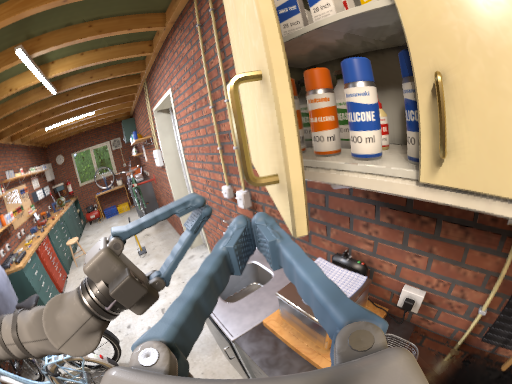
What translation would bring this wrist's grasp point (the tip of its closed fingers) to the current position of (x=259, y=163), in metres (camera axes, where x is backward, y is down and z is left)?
(-0.191, -0.081, -0.008)

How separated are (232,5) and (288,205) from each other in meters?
0.333

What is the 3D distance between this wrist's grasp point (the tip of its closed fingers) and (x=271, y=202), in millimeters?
848

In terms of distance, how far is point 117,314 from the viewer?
0.193 metres

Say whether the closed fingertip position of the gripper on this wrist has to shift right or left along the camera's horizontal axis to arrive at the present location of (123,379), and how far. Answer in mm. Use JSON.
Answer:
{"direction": "left", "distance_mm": 38}

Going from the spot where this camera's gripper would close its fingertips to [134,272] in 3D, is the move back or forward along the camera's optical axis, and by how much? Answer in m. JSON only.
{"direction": "forward", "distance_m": 0.039}

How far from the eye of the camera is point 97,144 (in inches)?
198.17

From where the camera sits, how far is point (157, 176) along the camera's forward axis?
11.898ft

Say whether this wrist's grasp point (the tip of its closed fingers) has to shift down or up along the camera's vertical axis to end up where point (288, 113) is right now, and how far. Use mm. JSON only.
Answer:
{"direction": "up", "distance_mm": 91}

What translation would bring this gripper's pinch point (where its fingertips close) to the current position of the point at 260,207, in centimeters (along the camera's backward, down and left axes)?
(-93.9, 4.9, -2.5)

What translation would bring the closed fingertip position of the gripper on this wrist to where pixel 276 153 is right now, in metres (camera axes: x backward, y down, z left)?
(-0.015, -0.066, -0.020)

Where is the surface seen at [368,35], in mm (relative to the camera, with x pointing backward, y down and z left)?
(-313, -320, -230)

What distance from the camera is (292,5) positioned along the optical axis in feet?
1.106

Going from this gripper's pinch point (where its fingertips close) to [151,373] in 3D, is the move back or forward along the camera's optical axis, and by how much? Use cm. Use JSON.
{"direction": "back", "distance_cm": 13.0}

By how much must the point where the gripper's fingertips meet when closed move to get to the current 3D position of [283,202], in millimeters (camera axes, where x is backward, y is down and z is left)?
(-29, -22, -28)

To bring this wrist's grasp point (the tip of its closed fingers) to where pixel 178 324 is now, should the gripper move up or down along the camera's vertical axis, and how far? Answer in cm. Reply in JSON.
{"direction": "down", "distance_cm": 2.7}

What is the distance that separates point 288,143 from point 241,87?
0.323 meters

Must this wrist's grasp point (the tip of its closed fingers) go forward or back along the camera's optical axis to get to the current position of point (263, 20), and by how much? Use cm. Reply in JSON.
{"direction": "back", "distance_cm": 4.6}

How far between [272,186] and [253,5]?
0.197 meters

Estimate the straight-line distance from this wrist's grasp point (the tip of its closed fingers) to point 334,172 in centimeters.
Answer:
26.7
